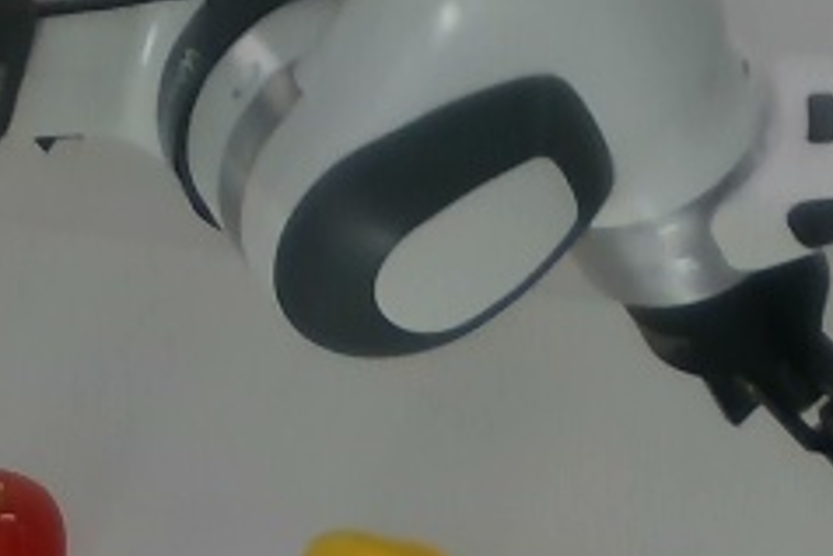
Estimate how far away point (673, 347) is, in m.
0.770
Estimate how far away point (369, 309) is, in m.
0.650
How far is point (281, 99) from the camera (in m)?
0.655
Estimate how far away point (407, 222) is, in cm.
63.1
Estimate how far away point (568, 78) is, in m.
0.642
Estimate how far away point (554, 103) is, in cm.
64.0
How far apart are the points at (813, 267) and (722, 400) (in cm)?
14.3
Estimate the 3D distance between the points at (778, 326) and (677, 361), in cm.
4.1
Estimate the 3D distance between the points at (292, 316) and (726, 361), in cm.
18.5
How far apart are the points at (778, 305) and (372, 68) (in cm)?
19.9
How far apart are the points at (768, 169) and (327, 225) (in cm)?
15.9
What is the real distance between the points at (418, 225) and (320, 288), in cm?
3.8
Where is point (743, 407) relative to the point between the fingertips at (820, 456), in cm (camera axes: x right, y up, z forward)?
-2.7, 2.0, 2.7
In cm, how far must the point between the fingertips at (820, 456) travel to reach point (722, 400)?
4.7
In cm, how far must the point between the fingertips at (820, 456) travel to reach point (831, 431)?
7.7
